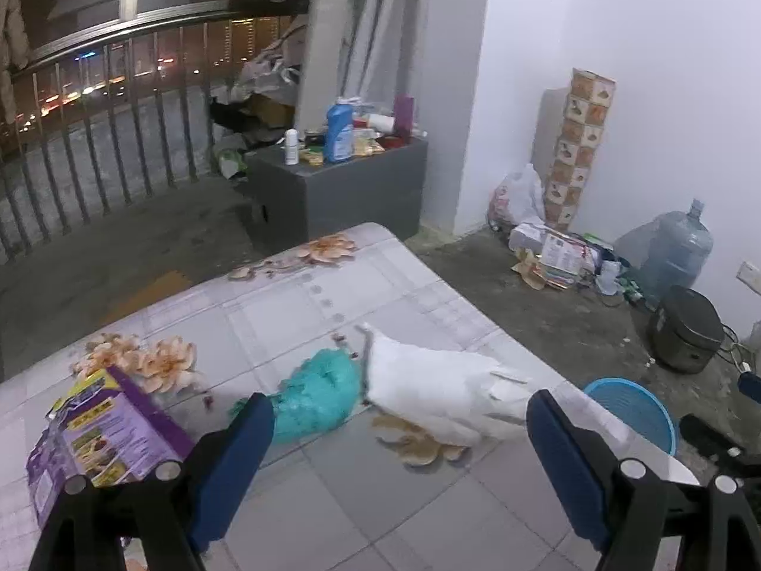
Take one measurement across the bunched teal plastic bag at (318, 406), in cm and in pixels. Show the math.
True size ~ 5.5 cm
Edges: (290, 376), (337, 426)
Apparent size = sqrt((337 - 290)**2 + (426 - 376)**2) = 69 px
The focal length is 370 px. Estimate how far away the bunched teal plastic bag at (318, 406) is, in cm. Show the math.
Distance from the camera = focal length * true size / apparent size = 370 * 5.5 / 69 = 29.5 cm
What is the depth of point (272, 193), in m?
1.060
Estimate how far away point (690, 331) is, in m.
0.883
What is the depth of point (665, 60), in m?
0.939
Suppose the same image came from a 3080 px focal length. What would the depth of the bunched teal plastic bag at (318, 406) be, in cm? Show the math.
Distance from the camera = focal length * true size / apparent size = 3080 * 5.5 / 69 = 245.5 cm
